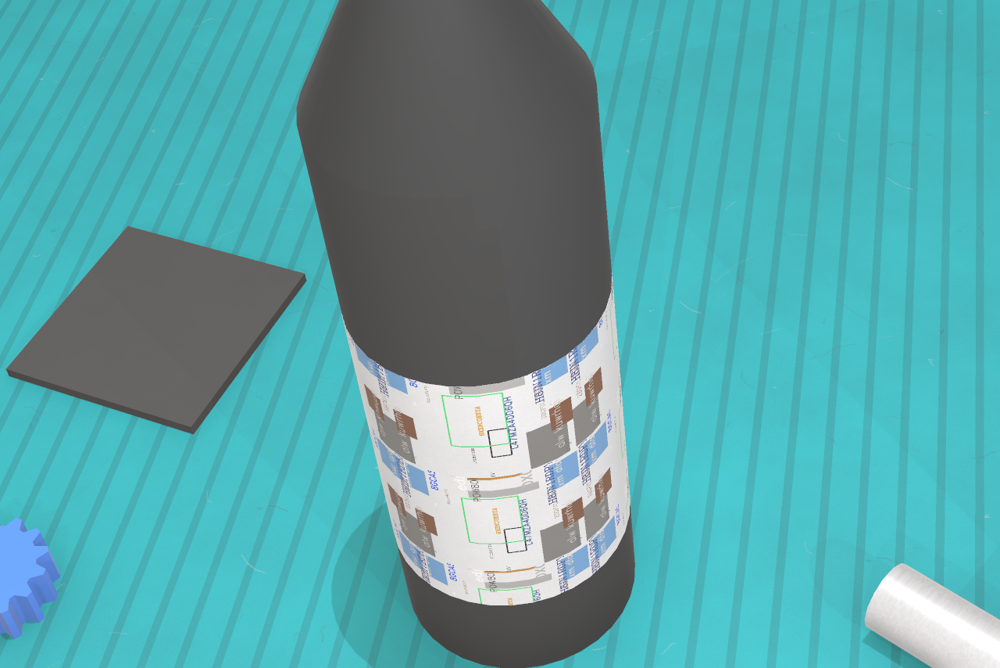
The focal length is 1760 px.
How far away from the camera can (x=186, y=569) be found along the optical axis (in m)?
0.697

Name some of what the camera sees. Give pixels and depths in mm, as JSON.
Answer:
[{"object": "tile", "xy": [158, 328], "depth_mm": 786}]

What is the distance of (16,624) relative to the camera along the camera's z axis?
0.677 m

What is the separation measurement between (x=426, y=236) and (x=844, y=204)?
0.358m

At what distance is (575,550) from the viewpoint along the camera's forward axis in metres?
0.609

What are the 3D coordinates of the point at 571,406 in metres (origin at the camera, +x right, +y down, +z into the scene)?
(0.023, 0.023, 0.560)

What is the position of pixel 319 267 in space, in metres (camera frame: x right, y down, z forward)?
(-0.083, -0.031, 0.810)

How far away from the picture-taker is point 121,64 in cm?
93.5

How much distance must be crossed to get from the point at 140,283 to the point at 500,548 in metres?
0.285

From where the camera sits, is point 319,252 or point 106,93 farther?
point 106,93

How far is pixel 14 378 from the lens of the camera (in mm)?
780

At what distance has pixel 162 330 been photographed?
785 millimetres

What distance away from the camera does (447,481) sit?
0.574 m

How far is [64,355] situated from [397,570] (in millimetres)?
198

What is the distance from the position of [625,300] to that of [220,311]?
0.593ft

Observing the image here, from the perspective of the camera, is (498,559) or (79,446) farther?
(79,446)

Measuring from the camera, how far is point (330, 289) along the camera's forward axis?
31.45 inches

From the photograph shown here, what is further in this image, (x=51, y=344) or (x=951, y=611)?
(x=51, y=344)
